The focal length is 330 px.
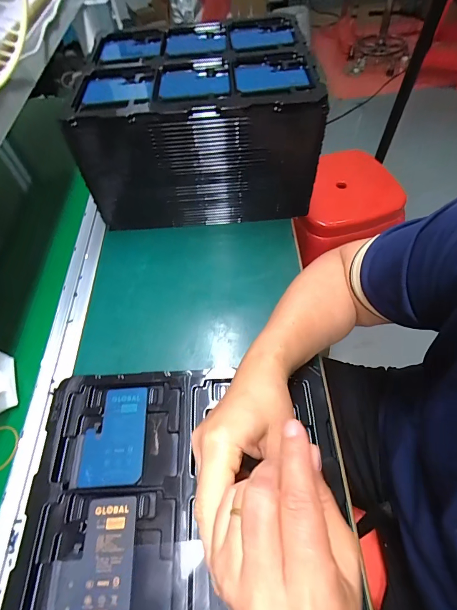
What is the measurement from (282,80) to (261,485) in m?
0.452

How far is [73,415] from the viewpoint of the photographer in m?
0.336

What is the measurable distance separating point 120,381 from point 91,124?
300 millimetres

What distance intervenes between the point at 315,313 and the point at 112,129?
1.050ft

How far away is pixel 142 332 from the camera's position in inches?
16.78

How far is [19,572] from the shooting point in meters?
0.270

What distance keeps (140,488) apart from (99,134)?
39.3 cm

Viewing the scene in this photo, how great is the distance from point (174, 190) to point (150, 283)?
13.6 cm

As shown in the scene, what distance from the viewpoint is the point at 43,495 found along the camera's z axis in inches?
11.68

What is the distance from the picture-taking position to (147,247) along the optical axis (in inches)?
19.76

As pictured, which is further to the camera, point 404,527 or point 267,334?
point 404,527

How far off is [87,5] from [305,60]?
0.455 metres

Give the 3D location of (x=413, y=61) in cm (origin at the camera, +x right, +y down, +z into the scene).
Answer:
(54.1, -71.2, 96.0)

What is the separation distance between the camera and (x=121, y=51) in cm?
52.8

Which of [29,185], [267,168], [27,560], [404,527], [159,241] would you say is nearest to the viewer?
[27,560]

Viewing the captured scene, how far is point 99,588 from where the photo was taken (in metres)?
0.265

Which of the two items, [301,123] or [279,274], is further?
[279,274]

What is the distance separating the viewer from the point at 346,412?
53.6 cm

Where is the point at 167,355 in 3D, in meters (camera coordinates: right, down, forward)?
(-0.075, 0.062, 0.404)

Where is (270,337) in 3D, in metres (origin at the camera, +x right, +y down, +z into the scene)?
(0.038, 0.029, 0.296)

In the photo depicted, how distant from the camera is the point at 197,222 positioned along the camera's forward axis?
52.0cm

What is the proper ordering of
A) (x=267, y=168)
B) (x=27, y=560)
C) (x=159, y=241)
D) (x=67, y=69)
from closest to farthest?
(x=27, y=560) < (x=267, y=168) < (x=159, y=241) < (x=67, y=69)

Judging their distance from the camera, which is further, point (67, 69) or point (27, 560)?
point (67, 69)
